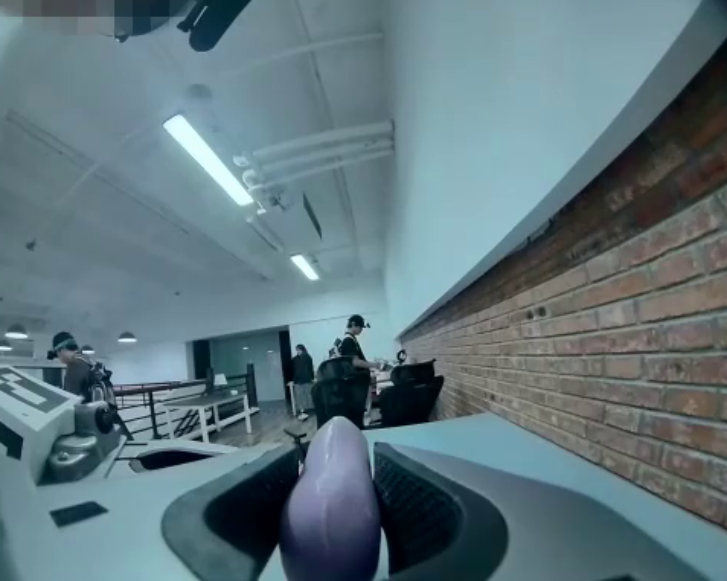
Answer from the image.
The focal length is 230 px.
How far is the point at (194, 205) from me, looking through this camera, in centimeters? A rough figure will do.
Its depth is about 251cm.
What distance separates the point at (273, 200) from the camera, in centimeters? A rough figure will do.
231cm, roughly.
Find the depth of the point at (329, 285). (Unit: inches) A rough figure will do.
Its depth is about 195in.
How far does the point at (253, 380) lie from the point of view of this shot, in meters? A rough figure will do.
Around 4.46m.
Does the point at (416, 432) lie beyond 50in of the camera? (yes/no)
No
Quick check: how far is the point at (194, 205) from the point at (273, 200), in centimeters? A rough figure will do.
Best guess: 125cm.
